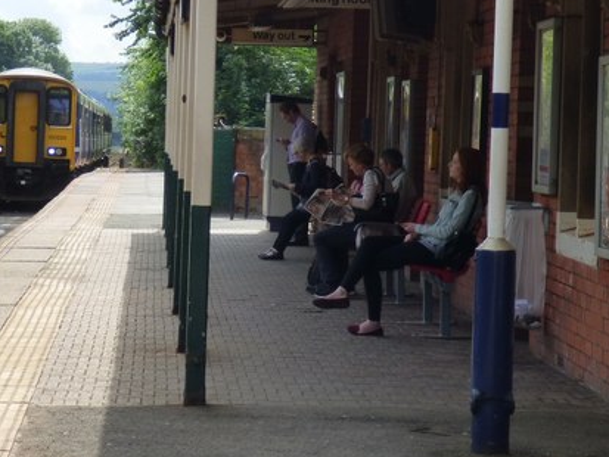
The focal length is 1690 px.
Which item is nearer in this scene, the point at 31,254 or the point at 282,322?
the point at 282,322

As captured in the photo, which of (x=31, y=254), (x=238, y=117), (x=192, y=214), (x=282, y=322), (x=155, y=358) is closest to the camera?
(x=192, y=214)

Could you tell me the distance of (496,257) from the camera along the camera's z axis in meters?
6.86

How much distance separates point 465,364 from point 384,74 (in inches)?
276

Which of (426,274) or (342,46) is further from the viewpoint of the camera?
(342,46)

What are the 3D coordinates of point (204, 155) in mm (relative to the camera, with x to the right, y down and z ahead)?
(-485, -353, 8143)

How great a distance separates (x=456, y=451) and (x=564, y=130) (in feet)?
8.81

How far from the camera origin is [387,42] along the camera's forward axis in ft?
45.4

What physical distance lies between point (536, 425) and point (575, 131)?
2.14 m

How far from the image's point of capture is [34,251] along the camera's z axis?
18.3 m

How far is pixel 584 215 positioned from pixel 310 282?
15.8ft

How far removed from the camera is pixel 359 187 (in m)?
12.5

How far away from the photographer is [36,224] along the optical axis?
908 inches

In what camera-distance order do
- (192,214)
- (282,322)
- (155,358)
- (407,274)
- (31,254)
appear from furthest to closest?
(31,254) → (407,274) → (282,322) → (155,358) → (192,214)

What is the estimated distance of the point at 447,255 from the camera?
33.5ft

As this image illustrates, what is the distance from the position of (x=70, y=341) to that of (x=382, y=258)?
2007 mm

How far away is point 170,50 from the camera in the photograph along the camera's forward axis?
1743 cm

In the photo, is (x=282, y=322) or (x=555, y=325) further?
(x=282, y=322)

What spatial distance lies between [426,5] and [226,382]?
17.7 ft

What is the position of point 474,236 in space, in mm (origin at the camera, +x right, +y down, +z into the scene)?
(1013, 48, 10182)

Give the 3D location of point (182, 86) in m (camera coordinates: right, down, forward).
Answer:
(-1.00, -1.16, 13.69)

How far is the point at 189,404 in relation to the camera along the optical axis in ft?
26.2

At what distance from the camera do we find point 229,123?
38.4 m
